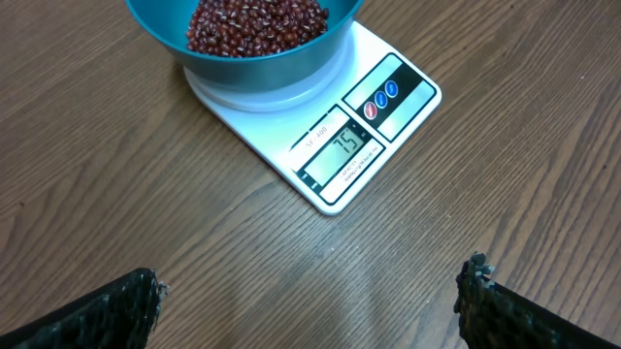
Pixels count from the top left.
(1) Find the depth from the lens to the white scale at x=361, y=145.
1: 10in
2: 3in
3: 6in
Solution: 1: 10in
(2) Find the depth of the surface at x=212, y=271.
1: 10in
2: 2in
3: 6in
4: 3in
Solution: 1: 10in
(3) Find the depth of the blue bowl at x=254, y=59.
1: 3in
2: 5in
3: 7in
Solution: 3: 7in
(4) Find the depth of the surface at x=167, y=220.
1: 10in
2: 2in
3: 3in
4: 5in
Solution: 1: 10in
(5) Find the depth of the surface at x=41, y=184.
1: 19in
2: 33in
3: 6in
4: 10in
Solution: 4: 10in
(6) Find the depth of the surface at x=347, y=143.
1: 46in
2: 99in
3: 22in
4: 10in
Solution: 4: 10in
